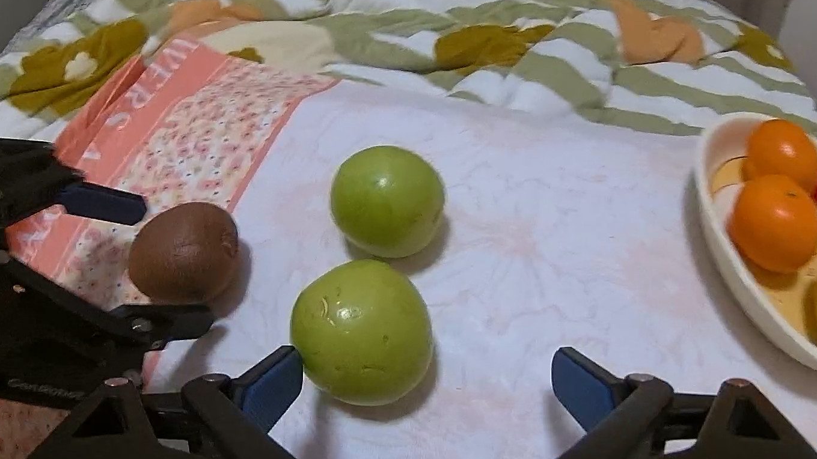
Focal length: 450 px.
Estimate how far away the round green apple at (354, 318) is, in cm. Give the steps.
Physical size ≈ 5.4 cm
Endpoints: (331, 270), (395, 399)
Size in the image = sqrt((395 - 331)^2 + (399 - 270)^2) = 144 px
Depth = focal length * physical size / size in the image = 450 * 5.4 / 144 = 16.9 cm
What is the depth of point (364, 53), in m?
0.648
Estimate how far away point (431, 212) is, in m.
0.202
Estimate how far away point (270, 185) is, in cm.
25.5
